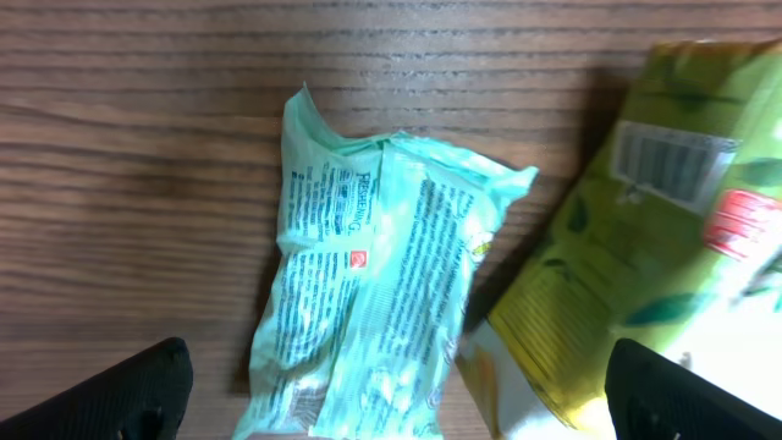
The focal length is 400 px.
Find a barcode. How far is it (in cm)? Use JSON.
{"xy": [672, 163], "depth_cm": 10.5}
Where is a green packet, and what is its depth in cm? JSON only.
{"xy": [664, 238], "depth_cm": 10.4}
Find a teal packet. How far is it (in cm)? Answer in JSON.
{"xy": [395, 199], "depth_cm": 11.4}
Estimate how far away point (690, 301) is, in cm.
9.6
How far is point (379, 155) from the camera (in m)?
0.11
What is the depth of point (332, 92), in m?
0.13
